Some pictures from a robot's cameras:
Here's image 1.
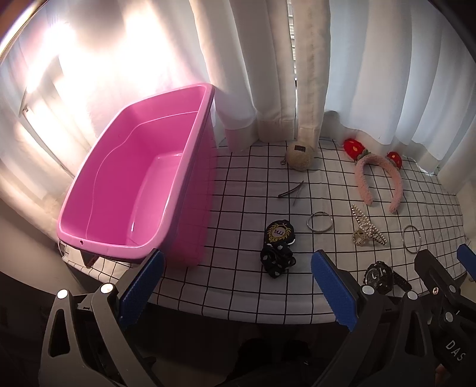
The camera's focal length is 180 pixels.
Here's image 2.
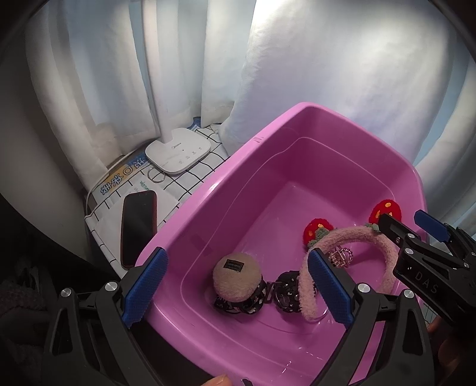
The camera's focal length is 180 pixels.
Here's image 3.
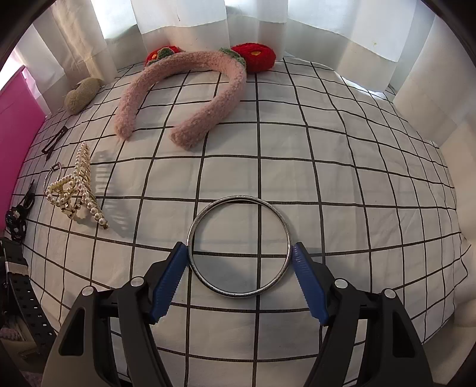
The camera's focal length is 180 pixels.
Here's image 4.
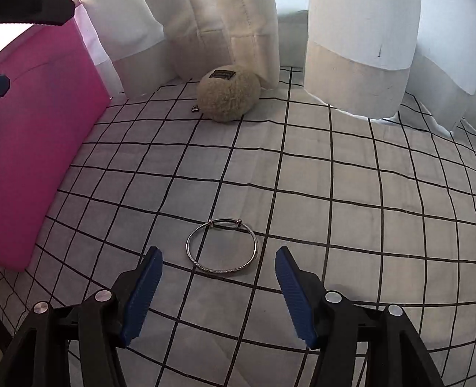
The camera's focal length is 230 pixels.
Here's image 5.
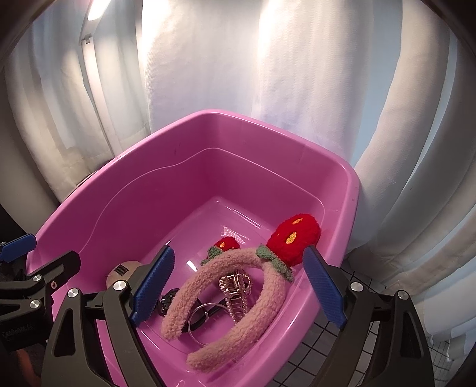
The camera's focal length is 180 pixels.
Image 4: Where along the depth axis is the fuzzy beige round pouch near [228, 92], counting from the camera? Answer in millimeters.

~202 millimeters

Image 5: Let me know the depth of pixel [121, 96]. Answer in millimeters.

~349 millimeters

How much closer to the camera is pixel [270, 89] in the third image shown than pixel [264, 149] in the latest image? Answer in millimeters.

65 millimeters

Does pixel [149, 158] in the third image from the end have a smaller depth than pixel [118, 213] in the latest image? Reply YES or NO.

YES

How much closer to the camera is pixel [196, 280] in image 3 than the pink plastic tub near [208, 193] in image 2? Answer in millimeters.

30 millimeters

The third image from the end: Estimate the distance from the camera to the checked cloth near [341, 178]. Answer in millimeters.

~140 millimeters

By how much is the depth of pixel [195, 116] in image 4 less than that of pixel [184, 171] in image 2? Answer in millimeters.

153 millimeters

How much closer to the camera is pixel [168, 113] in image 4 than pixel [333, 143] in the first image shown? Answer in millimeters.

186 millimeters

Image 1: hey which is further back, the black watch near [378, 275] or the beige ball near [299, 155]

the beige ball

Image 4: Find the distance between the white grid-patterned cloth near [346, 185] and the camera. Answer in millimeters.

~175 millimeters

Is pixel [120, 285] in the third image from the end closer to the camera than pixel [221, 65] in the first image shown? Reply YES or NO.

YES

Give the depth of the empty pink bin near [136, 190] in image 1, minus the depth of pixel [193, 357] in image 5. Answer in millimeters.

311 millimeters

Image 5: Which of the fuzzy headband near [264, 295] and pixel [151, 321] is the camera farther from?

pixel [151, 321]

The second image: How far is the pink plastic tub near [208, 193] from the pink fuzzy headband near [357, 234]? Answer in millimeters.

~232 millimeters

